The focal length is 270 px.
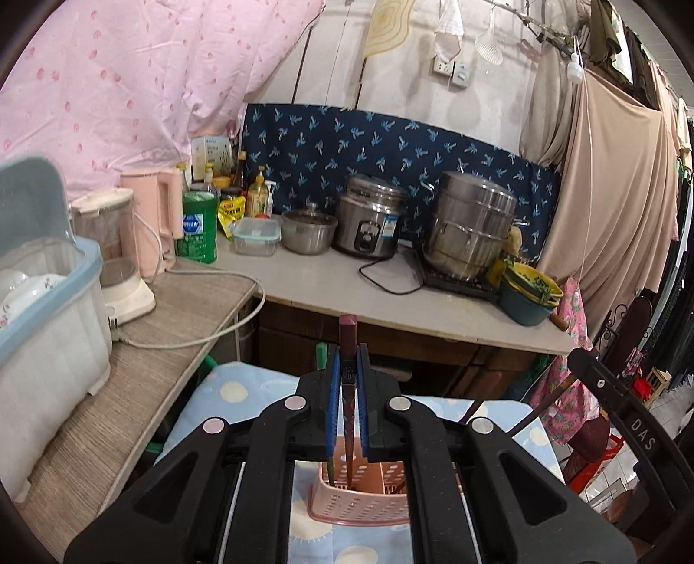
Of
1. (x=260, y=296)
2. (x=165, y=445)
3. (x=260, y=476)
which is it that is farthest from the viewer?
(x=260, y=296)

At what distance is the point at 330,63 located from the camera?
898 mm

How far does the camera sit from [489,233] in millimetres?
720

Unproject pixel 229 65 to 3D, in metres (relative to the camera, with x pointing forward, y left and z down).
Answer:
(0.637, 0.416, -0.756)

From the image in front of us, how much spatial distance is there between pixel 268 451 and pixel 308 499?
0.32 meters

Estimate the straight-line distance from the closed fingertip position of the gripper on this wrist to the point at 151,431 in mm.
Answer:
314

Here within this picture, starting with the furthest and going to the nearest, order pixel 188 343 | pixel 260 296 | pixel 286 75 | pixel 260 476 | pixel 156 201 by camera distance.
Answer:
pixel 286 75, pixel 260 296, pixel 156 201, pixel 188 343, pixel 260 476

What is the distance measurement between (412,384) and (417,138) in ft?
3.58

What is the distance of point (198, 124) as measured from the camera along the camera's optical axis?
2.370 feet

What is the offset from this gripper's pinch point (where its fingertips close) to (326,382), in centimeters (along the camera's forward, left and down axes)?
(-3.9, 0.7, 0.2)

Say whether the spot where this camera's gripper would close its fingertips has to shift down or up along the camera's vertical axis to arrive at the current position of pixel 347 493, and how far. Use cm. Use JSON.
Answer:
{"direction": "down", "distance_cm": 14.5}

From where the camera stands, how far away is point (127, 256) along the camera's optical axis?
414mm

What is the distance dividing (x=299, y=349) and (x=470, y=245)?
618 millimetres

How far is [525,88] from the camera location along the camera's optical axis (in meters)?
0.83

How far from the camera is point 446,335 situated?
0.62 metres

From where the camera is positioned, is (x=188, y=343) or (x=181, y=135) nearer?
(x=188, y=343)

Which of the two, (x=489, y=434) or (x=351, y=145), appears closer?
(x=489, y=434)

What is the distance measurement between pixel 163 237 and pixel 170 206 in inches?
3.32

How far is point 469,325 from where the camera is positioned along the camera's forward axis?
66.7 cm

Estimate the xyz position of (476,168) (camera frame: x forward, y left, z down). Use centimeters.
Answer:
(95.4, -53.7, -47.3)

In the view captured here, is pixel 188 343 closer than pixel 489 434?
No

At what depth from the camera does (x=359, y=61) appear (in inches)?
34.89

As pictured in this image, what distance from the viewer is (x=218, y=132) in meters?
0.86

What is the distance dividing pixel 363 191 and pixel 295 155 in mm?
427

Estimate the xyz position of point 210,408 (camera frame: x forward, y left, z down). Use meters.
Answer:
(0.346, 0.218, 0.201)

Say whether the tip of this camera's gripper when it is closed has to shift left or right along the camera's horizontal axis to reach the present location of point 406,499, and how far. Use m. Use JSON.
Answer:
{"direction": "right", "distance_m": 0.054}

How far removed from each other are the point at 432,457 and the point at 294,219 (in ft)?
2.70
